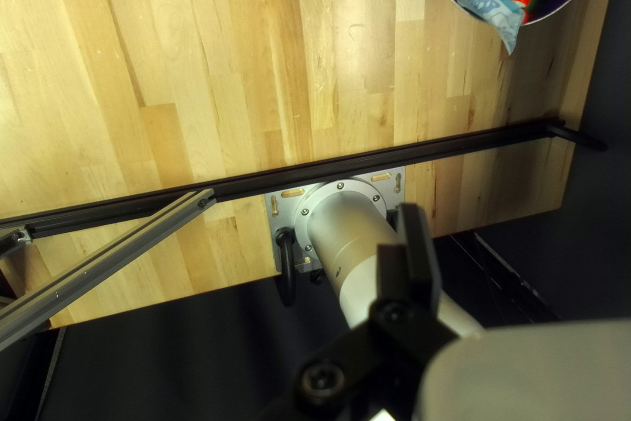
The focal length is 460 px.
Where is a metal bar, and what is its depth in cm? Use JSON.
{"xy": [91, 215], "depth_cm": 49.7}
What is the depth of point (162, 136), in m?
0.493
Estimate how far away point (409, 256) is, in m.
0.115
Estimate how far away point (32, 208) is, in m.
0.486
